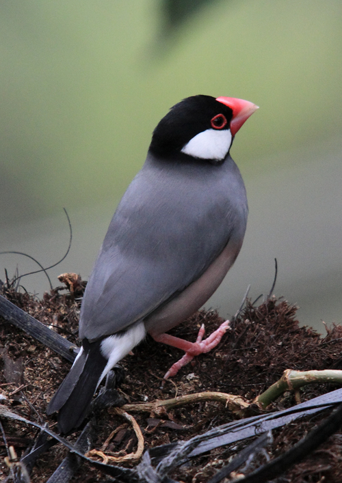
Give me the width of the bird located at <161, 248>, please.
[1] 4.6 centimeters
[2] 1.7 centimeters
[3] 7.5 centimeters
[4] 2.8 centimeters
1

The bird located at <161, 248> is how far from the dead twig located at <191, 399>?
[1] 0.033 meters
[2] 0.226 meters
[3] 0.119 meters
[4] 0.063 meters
4

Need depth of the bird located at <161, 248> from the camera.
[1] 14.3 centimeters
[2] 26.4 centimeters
2

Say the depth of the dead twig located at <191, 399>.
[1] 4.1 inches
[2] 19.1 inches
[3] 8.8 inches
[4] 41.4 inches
3

